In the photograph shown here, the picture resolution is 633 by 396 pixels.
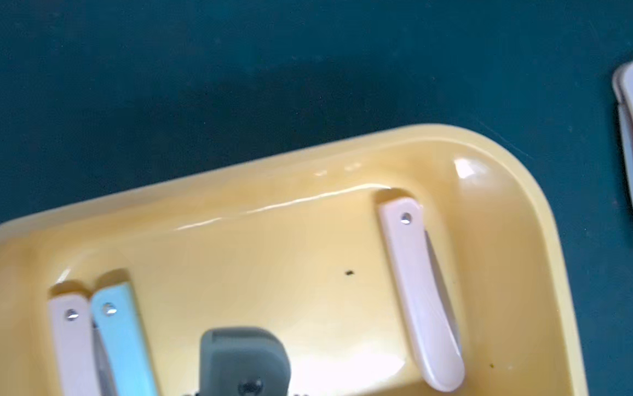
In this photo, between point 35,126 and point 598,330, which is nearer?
point 35,126

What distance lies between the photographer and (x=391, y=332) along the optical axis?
20.1cm

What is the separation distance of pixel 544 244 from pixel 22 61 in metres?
0.25

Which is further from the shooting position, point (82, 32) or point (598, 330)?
point (598, 330)

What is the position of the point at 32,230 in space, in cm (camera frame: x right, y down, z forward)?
(-10.5, 1.1, 11.9)

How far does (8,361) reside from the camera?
0.14 meters

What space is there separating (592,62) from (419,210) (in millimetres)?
121

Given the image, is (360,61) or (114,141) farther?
(360,61)

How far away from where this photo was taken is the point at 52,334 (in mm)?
164

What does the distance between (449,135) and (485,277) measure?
0.234ft

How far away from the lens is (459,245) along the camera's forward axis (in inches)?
7.55

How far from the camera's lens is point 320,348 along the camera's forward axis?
195 millimetres

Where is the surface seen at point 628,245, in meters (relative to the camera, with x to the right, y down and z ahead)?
(0.164, 0.025, 0.230)

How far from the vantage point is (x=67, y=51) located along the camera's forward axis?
7.03 inches

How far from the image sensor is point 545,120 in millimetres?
222

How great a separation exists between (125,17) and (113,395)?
18.5 cm

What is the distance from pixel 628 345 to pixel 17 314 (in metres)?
0.32

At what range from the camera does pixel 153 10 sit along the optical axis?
0.613 ft

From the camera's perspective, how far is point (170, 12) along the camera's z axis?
0.19 metres

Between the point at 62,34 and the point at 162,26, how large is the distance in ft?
0.17

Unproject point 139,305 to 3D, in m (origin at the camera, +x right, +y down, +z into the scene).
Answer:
(-0.094, 0.053, 0.179)
